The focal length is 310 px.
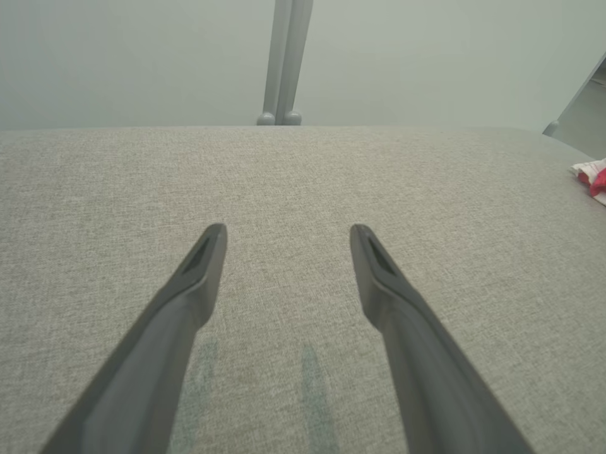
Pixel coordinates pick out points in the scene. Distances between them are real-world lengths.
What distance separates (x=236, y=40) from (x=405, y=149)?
358 millimetres

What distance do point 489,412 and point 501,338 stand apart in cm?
13.8

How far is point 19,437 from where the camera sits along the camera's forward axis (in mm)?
96

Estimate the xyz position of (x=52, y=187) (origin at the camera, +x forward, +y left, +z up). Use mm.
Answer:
(183, 161, 25)

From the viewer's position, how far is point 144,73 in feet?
1.545

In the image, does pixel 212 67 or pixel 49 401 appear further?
pixel 212 67

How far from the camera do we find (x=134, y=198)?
18.9 cm

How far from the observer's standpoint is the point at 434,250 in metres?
0.211

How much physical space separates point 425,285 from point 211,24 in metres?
0.499

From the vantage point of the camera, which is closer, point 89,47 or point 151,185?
point 151,185

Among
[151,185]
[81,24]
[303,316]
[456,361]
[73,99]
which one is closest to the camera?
[456,361]

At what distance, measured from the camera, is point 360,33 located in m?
0.574

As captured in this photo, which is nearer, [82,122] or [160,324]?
[160,324]

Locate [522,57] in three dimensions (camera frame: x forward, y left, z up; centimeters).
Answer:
(75.2, -53.1, 41.1)

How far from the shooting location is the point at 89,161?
0.211 metres

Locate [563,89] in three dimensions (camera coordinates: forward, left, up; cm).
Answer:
(88.0, -73.4, 38.9)

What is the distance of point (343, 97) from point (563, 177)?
0.427 metres

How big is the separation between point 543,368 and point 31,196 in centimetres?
30.6

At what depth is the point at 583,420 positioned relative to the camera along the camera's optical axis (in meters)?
0.152

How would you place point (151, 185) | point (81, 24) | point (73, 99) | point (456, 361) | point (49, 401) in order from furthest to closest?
1. point (73, 99)
2. point (81, 24)
3. point (151, 185)
4. point (49, 401)
5. point (456, 361)

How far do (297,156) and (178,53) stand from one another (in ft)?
1.169

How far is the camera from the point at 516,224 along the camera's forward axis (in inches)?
10.12

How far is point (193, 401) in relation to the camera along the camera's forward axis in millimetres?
118
